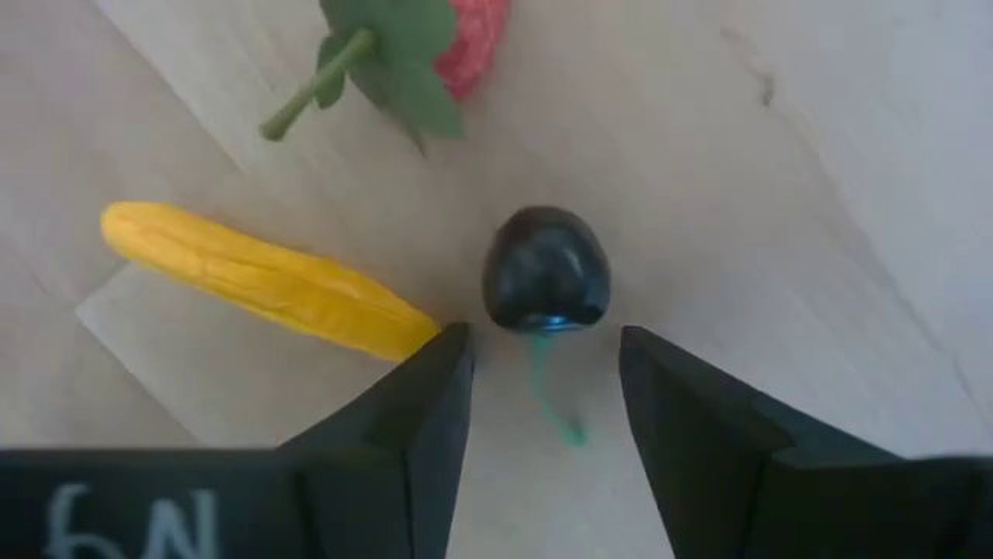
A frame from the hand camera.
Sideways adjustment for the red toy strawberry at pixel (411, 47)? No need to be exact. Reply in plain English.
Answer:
It's 1 inch to the left.
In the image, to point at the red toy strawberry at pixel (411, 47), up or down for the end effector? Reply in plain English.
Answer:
Shift up, then it points at the red toy strawberry at pixel (411, 47).
